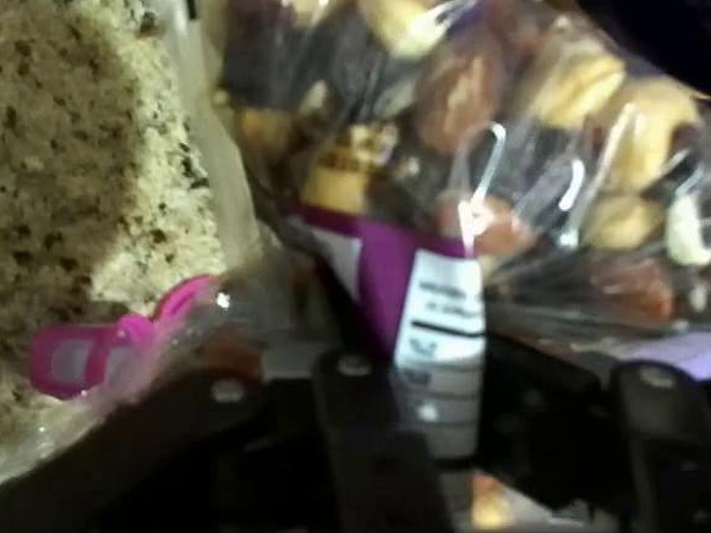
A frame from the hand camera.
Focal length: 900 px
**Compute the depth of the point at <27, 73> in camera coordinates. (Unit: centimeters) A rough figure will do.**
36 cm

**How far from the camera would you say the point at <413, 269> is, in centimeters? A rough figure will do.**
14 cm

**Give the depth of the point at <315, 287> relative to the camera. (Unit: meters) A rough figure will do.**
0.15 m

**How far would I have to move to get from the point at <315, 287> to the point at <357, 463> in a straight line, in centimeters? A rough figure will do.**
5 cm

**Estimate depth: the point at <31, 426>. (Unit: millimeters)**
458 mm

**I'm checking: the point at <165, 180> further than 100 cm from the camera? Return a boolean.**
false

